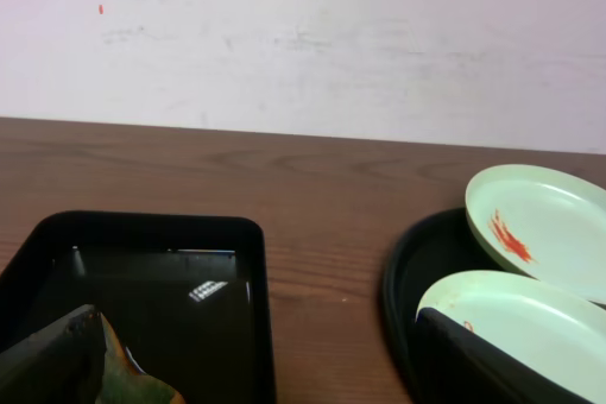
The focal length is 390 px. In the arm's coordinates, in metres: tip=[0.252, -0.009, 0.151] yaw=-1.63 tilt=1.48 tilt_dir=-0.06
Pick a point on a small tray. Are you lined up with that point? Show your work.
Small tray: at (143, 265)
Going straight down, the gripper lands: below the image
Offset right in the image: about -0.088 m
Offset up in the image: about 0.189 m
Image right, in the arm's axes = (cos(yaw), sin(yaw)) = (cos(-1.63), sin(-1.63)) = (-0.059, -0.998)
Image up, in the arm's axes = (-sin(yaw), cos(yaw)) = (0.998, -0.059)
Move = offset right * image right + offset up * image up = -0.088 * (-0.059, -0.998) + 0.189 * (0.998, -0.059) = (0.194, 0.077) m
New position = tip + move = (0.252, -0.009) + (0.194, 0.077) = (0.446, 0.068) m
Length of the move = sqrt(0.194^2 + 0.077^2) = 0.209 m
Lined up (within 0.02 m)? 0.209 >= 0.02, so no
